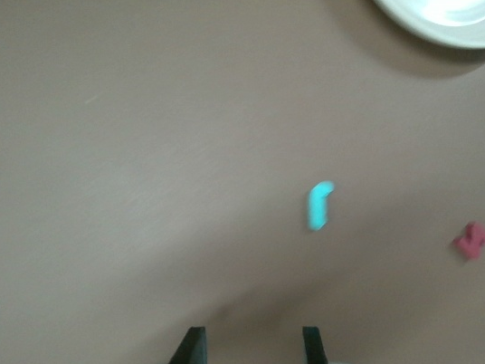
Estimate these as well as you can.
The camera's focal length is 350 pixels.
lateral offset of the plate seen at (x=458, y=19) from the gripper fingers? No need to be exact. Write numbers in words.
right: sixteen centimetres
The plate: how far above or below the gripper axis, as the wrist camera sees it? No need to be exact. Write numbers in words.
up: twenty-one centimetres
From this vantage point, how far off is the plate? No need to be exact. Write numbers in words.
twenty-nine centimetres
